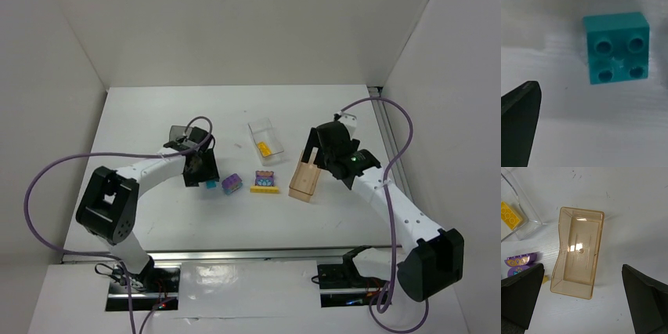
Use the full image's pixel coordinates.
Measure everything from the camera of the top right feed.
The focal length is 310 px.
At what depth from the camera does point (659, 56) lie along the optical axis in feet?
0.583

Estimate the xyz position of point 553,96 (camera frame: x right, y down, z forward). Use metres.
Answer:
(-0.018, 0.007, 0.187)

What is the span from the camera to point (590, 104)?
19.3cm

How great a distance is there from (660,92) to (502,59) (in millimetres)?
97

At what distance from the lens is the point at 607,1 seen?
0.156m

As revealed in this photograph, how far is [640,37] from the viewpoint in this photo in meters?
0.148

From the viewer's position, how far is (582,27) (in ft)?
0.535

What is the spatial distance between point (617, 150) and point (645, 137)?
0.071 feet

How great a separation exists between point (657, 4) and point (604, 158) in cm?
11.6

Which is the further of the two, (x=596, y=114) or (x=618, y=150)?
(x=618, y=150)

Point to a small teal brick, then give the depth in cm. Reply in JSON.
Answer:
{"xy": [615, 46], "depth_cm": 15.2}

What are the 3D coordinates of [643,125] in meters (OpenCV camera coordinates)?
(0.040, 0.027, 0.207)

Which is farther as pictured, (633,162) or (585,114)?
(633,162)

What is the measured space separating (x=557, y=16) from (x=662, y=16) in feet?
0.186

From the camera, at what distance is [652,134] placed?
0.698ft

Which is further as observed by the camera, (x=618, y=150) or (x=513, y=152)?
(x=618, y=150)

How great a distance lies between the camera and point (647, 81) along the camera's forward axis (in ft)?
0.613

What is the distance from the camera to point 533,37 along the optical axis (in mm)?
165
